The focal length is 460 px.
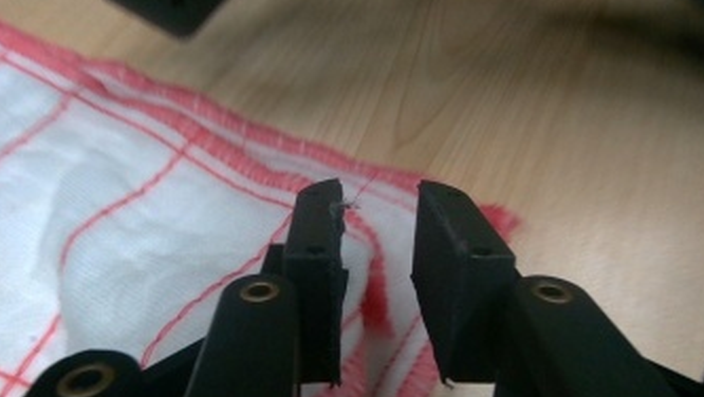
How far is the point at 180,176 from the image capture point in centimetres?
14.5

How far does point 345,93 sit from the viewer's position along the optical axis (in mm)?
167

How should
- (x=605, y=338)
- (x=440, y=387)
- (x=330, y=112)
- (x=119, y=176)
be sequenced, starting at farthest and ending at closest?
(x=330, y=112) > (x=119, y=176) > (x=440, y=387) > (x=605, y=338)

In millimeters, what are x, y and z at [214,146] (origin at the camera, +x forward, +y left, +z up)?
(152, 46, 17)

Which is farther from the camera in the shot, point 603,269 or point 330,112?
point 330,112

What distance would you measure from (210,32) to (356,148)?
0.269 feet

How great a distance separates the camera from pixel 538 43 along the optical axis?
174 mm

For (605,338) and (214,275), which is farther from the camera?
(214,275)

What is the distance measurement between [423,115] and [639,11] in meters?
0.097

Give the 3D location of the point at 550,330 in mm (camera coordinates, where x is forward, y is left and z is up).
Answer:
(62, -26, -18)

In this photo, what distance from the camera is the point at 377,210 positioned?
144mm

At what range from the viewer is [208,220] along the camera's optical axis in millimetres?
138

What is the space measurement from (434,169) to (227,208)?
0.067 m

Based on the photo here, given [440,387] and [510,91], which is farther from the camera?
[510,91]

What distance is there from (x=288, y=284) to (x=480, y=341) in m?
0.034

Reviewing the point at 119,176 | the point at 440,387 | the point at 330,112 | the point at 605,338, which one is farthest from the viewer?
the point at 330,112

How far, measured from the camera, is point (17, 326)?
12.3cm

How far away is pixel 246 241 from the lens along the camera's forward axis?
0.135 meters

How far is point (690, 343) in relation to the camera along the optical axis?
0.407ft

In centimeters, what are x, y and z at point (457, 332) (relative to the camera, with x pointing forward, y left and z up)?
(7.7, -1.8, -2.2)

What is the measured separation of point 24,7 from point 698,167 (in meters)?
0.268

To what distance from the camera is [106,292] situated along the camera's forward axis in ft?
0.406

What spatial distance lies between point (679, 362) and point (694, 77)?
0.333 ft
